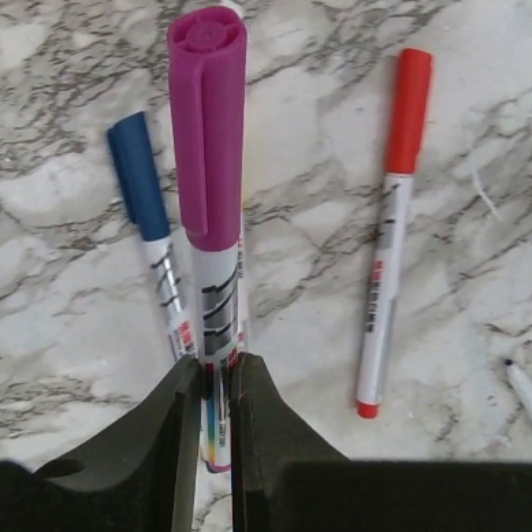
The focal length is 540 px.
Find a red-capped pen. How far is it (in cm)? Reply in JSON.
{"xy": [390, 238], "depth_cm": 20.1}
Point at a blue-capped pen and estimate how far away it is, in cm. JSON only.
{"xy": [155, 245], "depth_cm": 18.5}
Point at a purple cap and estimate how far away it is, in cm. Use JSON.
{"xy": [208, 156], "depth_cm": 8.7}
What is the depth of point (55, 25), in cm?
16.8
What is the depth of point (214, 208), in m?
0.095
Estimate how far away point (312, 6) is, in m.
0.180
